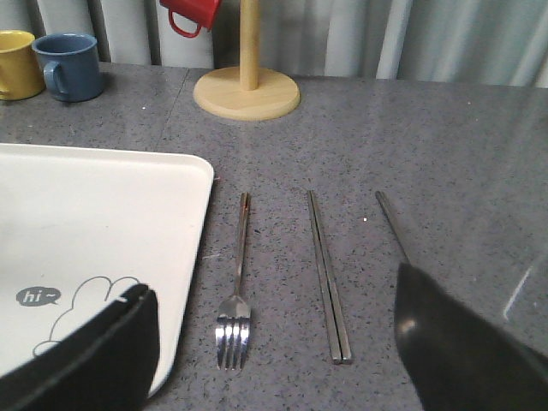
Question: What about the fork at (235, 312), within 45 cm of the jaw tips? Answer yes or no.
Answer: yes

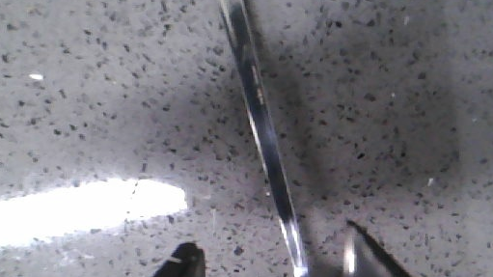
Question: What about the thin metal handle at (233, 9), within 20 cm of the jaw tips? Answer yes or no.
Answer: yes

